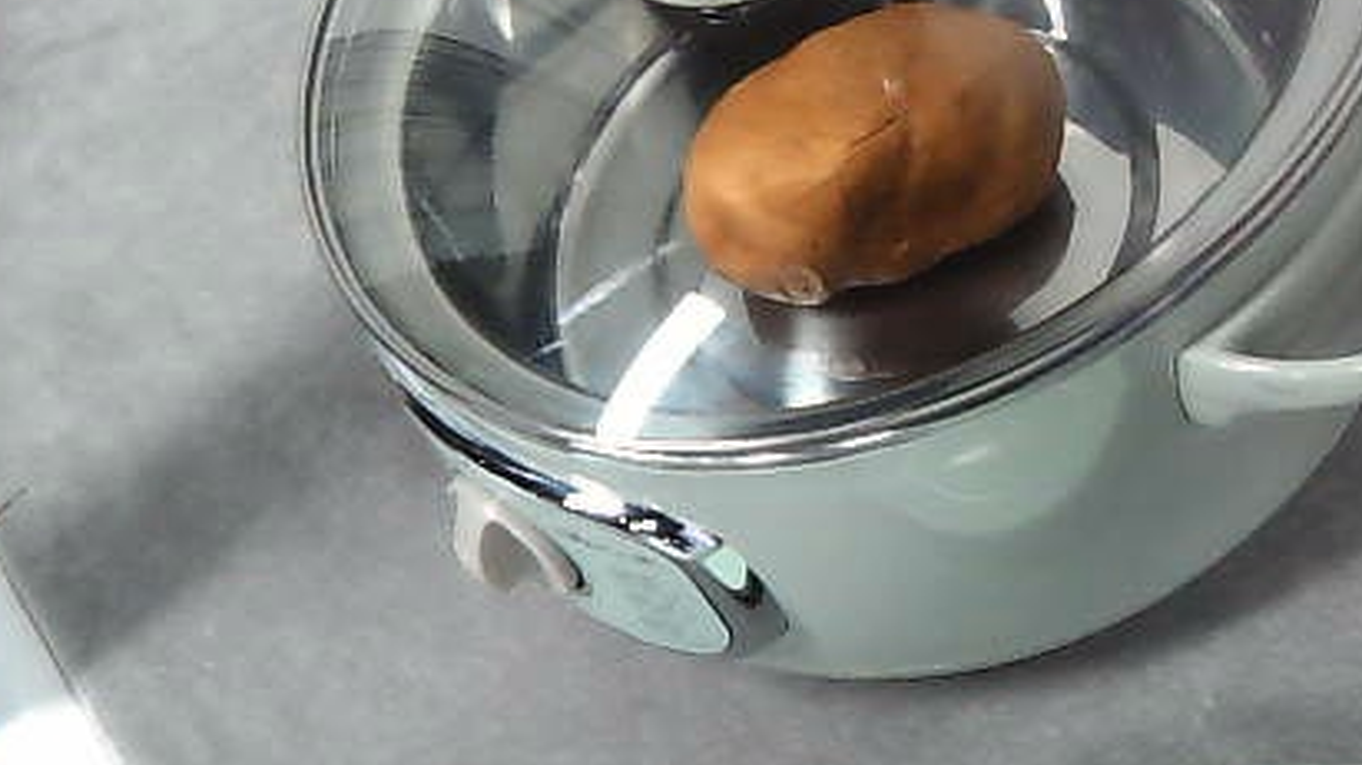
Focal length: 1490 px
(1) Before I do anything, I need to know how wide the potato is.
Solution: about 6.3 cm
(2) Measure the potato for me, longest side.
Solution: about 9.4 cm
(3) Compare the depth of the potato and the closed steamer; which is closer to the camera?
Solution: the closed steamer
